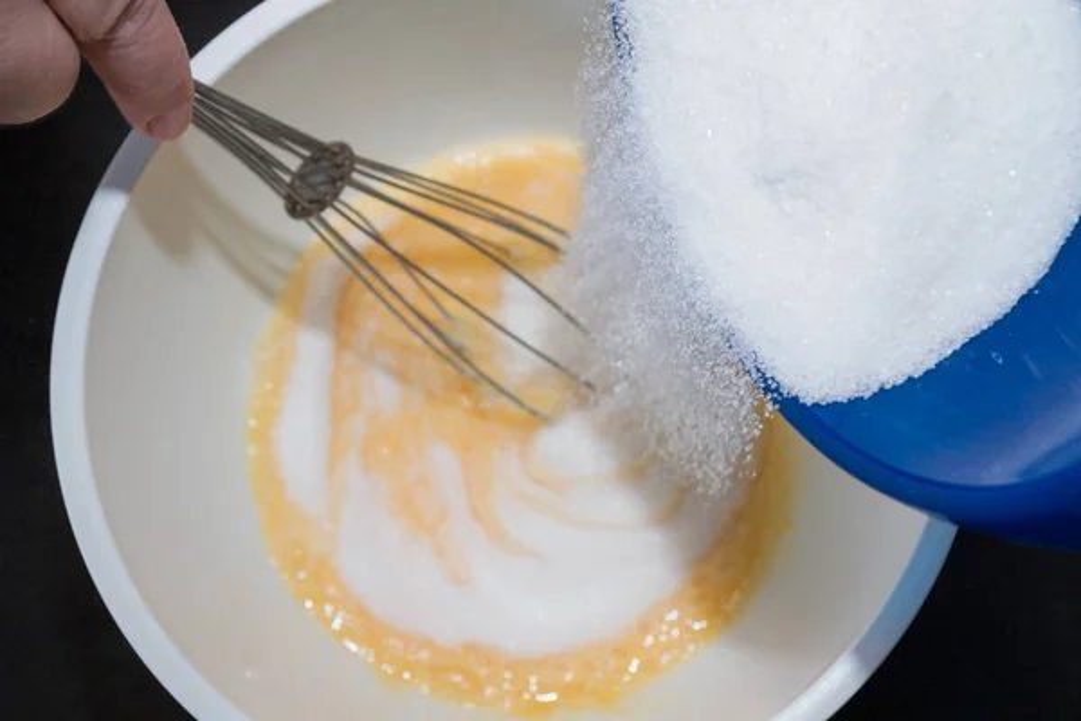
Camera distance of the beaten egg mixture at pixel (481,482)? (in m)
The camera is 0.434 meters from the beaten egg mixture at pixel (481,482).
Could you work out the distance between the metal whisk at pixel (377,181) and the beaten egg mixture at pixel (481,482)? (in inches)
Approximately 3.3 inches.
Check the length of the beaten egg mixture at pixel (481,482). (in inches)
I make the beaten egg mixture at pixel (481,482) about 5.6 inches.
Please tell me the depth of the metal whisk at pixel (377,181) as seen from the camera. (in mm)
The depth is 430 millimeters.
